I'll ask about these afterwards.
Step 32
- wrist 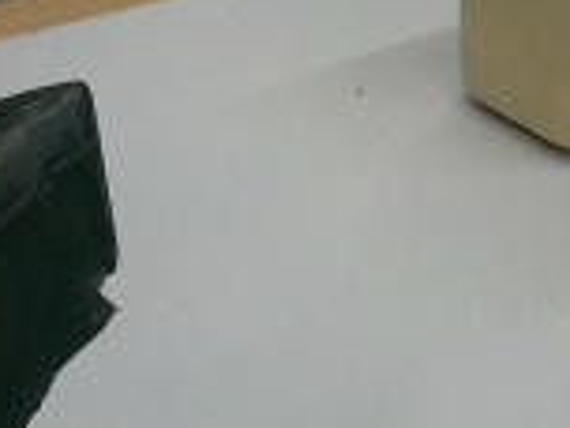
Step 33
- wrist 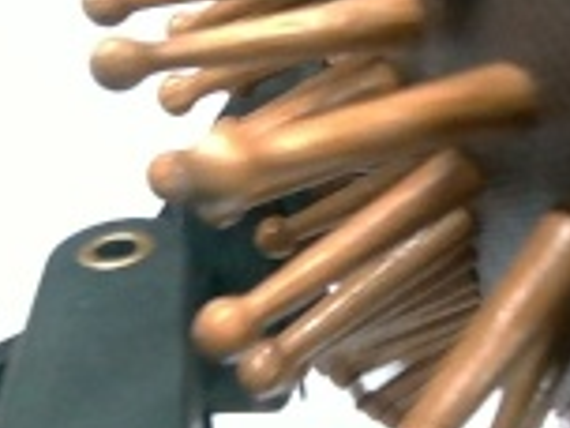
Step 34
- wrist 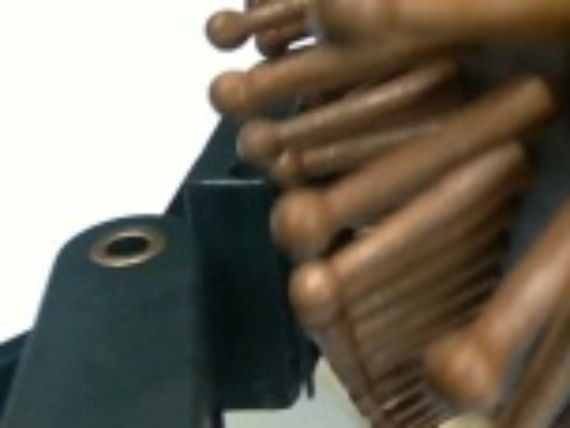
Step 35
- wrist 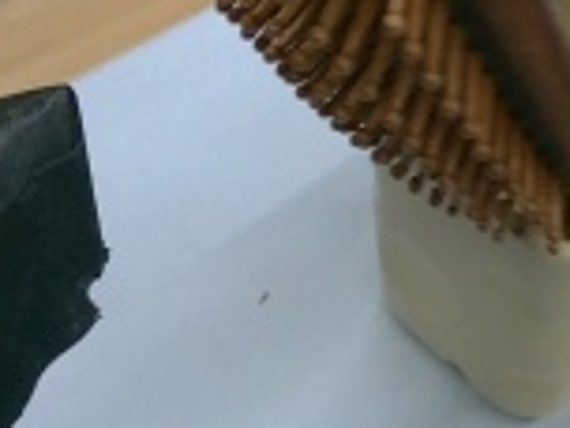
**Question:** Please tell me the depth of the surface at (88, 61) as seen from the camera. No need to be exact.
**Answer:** ~40 centimetres

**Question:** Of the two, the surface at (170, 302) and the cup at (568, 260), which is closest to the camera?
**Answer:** The cup at (568, 260)

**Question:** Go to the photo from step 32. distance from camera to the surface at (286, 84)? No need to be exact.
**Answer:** ~36 centimetres

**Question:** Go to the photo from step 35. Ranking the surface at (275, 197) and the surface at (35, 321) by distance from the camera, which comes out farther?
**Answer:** The surface at (275, 197)

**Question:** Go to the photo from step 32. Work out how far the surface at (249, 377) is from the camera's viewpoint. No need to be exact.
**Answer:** ~23 centimetres

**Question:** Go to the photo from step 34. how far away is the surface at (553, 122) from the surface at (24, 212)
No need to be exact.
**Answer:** ~23 centimetres

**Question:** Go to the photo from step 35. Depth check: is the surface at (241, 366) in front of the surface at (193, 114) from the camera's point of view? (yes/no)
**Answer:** Yes

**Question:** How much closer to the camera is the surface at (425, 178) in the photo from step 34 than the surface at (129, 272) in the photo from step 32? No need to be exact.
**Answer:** 19 centimetres

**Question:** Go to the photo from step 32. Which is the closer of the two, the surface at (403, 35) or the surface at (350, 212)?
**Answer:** The surface at (350, 212)

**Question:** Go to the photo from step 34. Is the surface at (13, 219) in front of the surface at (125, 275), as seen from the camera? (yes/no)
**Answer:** No

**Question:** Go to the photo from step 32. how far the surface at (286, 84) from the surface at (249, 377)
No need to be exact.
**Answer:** ~17 centimetres

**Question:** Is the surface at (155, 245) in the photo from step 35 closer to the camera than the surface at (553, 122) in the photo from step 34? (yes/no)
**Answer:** No

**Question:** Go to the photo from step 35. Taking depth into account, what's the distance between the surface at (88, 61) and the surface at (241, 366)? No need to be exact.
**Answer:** ~18 centimetres

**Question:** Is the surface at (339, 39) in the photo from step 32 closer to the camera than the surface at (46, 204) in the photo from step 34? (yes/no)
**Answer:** No

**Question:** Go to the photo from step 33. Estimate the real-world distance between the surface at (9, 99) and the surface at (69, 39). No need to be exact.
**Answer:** ~4 centimetres

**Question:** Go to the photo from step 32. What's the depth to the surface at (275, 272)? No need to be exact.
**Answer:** ~26 centimetres

